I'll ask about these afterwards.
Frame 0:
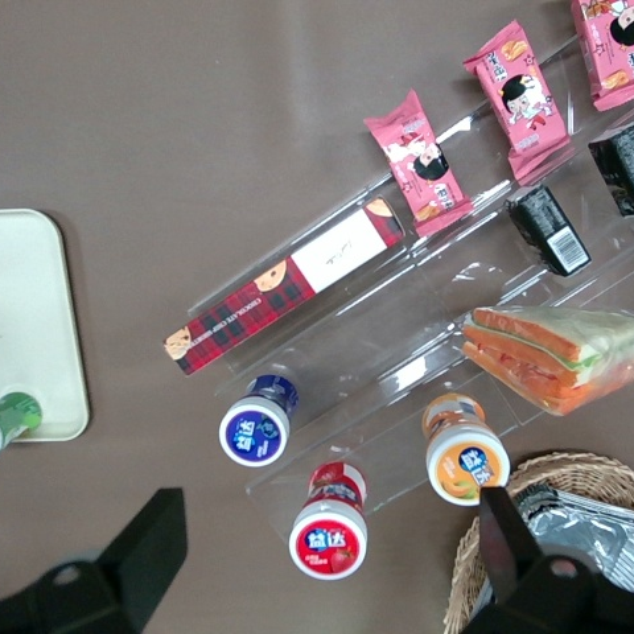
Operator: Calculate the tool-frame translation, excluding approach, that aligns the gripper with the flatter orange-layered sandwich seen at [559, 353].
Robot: right 123 mm and up 12 mm
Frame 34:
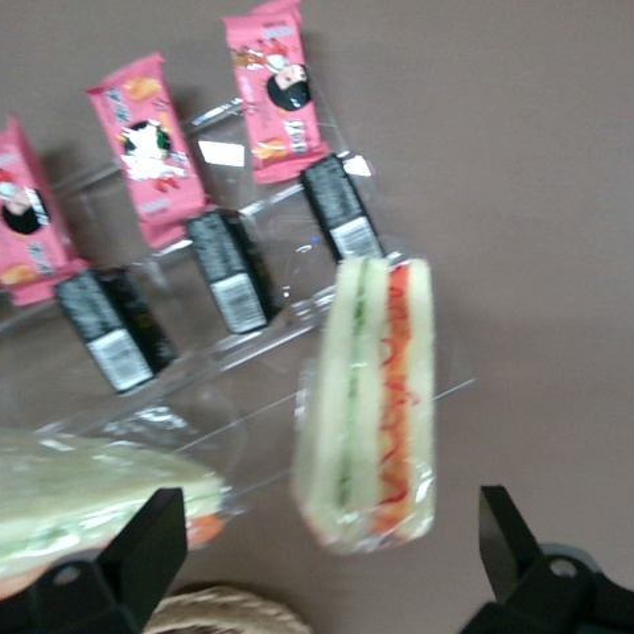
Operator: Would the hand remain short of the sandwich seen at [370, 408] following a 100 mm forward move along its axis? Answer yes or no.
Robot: no
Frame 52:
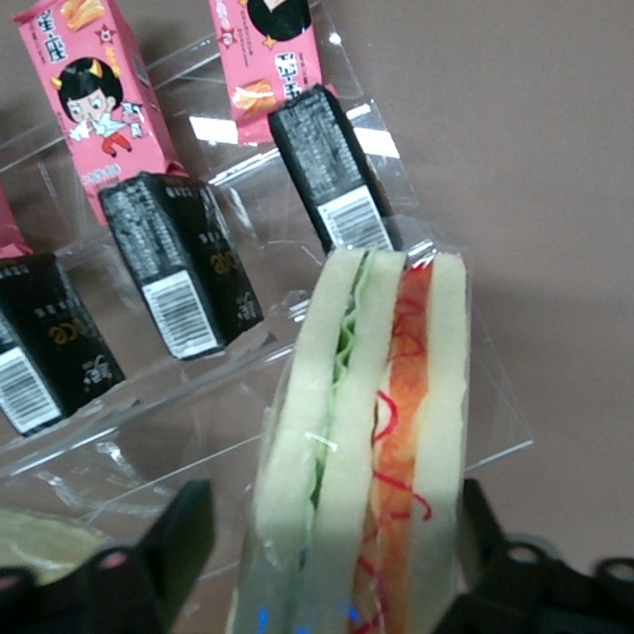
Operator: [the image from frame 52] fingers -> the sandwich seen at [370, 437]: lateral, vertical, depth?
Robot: right 10 mm, up 22 mm and back 13 mm
